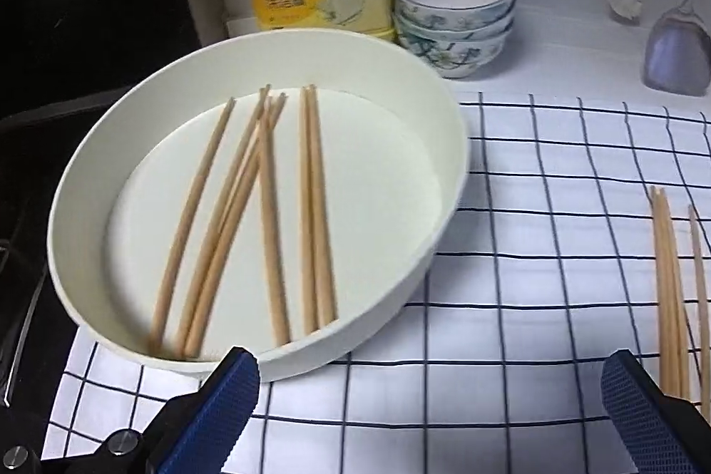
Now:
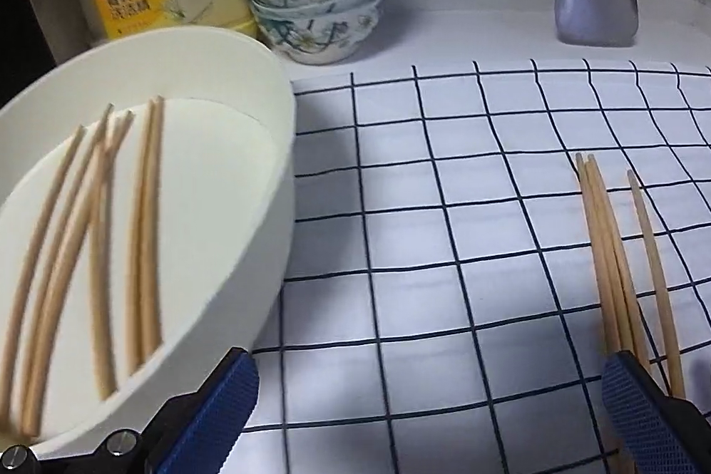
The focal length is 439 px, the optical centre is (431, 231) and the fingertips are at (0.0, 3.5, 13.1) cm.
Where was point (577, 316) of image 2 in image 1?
[640, 309]
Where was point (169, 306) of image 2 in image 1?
[341, 266]
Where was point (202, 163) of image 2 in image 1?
[362, 151]
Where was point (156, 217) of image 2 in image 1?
[323, 192]
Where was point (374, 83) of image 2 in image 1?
[498, 104]
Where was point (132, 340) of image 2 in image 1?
[308, 291]
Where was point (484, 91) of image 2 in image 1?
[585, 124]
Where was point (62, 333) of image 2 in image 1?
[226, 276]
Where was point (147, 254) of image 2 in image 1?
[318, 224]
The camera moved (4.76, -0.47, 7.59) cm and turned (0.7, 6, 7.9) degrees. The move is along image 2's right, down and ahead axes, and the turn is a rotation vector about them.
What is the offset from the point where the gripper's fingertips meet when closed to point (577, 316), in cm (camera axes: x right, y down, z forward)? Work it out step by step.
Same point in image 1: (640, 309)
Lens distortion: noticeable, but triangulation still works here
Corrected for the turn = (640, 309) rotated by (-0.7, -6, -7.9) degrees = (595, 286)
Disparity in y = 286 − 316 = -30 px
Pixels from centre = 286 − 231 = 55 px
Depth = (focal length × move down − pixels from centre × move ahead) ÷ disparity = (439 × (-0.47) − 55 × 7.59) ÷ (-30) = (-206.33 − 417.45) ÷ (-30) = -623.78 ÷ (-30) = 20.8 cm
Right of the camera ≈ 7.3 cm
Down from the camera ≈ 4.3 cm
From the fingertips = (right, down, depth) − fingertips = (7.3, 4.3, 20.8) − (0.0, 3.5, 13.1) = (7.3, 0.8, 7.7) cm
If I closed now, would that point be between the fingertips? no
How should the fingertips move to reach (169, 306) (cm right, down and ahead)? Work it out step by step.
Same point in image 1: (341, 266)
Lens distortion: too large to triangulate
Depth by eye ≈ 18.5 cm
Right of the camera ≈ -12.8 cm
Down from the camera ≈ 3.7 cm
From the fingertips = (right, down, depth) − fingertips = (-12.8, 3.7, 18.5) − (0.0, 3.5, 13.1) = (-12.8, 0.2, 5.4) cm
If I closed now, would that point be between the fingertips? no
